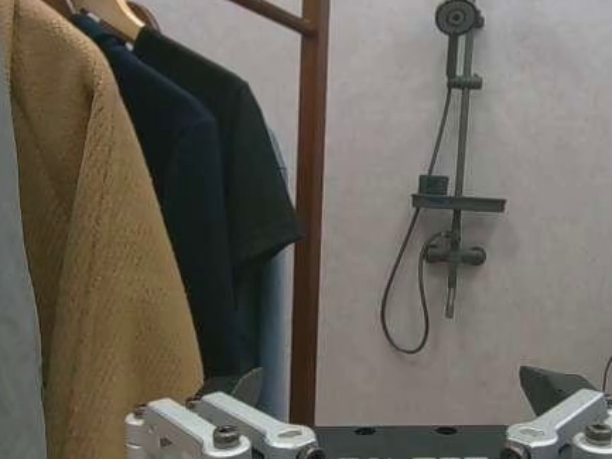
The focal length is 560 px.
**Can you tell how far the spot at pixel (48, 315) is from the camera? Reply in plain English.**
It's roughly 0.41 m from the lens.

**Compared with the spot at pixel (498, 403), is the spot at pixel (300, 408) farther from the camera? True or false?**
false

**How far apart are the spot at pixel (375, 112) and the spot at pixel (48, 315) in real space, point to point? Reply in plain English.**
About 1.50 m apart.

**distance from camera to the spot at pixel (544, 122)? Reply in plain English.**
1.65 m or so.

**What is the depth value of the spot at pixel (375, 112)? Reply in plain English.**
1.78 m or so.

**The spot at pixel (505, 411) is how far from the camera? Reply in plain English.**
About 1.72 m.

